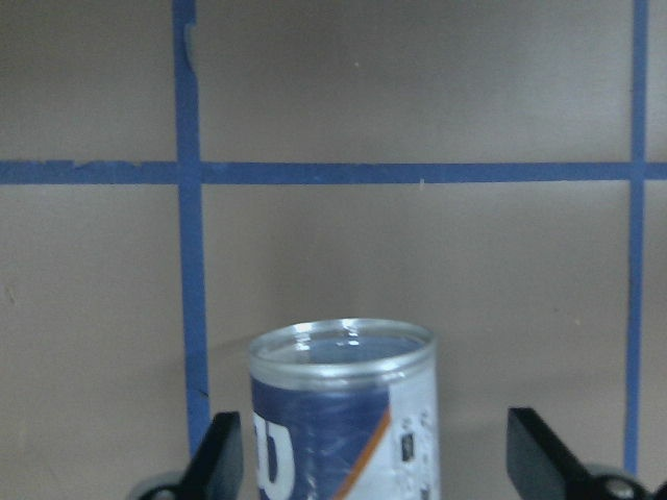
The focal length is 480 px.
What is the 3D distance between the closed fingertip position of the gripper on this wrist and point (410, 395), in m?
0.03

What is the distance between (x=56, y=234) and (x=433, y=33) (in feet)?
0.63

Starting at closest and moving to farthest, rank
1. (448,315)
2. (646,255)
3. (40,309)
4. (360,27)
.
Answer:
(40,309)
(360,27)
(448,315)
(646,255)

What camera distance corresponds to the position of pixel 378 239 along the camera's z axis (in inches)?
9.16

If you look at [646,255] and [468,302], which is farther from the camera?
[646,255]

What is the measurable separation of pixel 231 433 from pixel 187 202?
108 millimetres

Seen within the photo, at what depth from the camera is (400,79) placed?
0.23 meters

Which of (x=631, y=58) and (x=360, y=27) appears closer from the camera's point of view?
(x=360, y=27)

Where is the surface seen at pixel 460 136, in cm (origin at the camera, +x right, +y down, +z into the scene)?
(6.2, -5.7, 24.0)

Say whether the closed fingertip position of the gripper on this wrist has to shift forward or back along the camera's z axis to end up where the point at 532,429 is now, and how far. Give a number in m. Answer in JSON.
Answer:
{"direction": "back", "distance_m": 0.029}

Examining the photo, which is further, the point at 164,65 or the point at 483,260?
the point at 483,260

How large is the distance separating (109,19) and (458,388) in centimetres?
23.2

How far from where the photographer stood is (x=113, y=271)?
20.3 cm

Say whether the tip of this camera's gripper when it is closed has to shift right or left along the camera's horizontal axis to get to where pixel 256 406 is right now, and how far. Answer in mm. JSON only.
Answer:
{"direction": "left", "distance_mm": 40}

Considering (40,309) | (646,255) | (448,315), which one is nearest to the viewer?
(40,309)

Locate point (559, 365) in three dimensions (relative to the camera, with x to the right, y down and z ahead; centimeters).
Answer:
(12.2, 6.2, 26.4)

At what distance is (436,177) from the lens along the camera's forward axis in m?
0.24

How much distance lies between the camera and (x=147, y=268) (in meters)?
0.21

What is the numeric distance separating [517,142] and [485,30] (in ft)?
0.19

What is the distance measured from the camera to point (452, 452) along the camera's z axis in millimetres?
250

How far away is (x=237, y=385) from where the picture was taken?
0.22 meters

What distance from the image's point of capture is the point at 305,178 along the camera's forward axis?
22.1 centimetres

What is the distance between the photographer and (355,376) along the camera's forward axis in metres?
0.17

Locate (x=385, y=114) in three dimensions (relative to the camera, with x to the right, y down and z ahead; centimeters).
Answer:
(2.4, -6.5, 22.9)

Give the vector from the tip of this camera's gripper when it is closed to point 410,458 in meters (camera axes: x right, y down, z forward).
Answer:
(0.016, 0.019, 0.020)

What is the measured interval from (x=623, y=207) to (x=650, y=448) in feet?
0.47

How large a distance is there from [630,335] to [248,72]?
0.25 m
